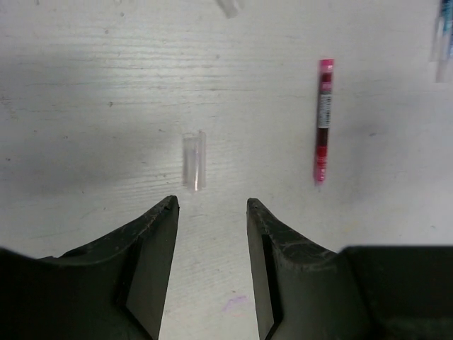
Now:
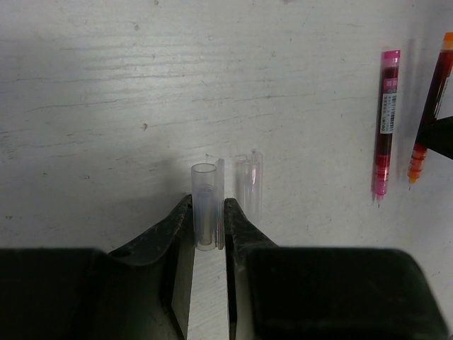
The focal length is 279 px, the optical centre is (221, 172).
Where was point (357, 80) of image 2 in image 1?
[295, 81]
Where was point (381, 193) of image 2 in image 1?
[321, 180]
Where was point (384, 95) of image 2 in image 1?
[321, 95]
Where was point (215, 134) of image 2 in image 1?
[167, 114]
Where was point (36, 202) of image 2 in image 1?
[27, 151]
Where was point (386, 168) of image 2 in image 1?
[324, 158]
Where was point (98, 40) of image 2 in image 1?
[78, 39]
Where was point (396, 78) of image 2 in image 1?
[329, 82]
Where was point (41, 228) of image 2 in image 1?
[29, 171]
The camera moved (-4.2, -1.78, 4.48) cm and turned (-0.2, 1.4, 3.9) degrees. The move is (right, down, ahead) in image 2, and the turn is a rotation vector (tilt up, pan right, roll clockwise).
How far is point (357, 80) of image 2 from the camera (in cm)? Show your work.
Same point in image 1: (295, 81)
Lens distortion: small
With the camera's turn undone = (295, 81) rotated by (0.2, -1.4, -3.9) degrees = (281, 76)
Shift in x = 281 - 357 = -76 px
Pixels from centre = 281 - 221 = 60 px
Depth = (focal length * move right - pixels from centre * move ahead) / shift = (279 * (-4.2) - 60 * 4.48) / (-76) = (-1171.8 - 268.8) / (-76) = -1440.6 / (-76) = 19.0 cm
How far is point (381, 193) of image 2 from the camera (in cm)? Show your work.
Same point in image 1: (321, 180)
Lens distortion: small
With the camera's turn undone = (321, 180) rotated by (0.2, -1.4, -3.9) degrees = (314, 172)
Shift in x = 314 - 381 = -67 px
Pixels from centre = 314 - 221 = 93 px
Depth = (focal length * move right - pixels from centre * move ahead) / shift = (279 * (-4.2) - 93 * 4.48) / (-67) = (-1171.8 - 416.64) / (-67) = -1588.44 / (-67) = 23.7 cm
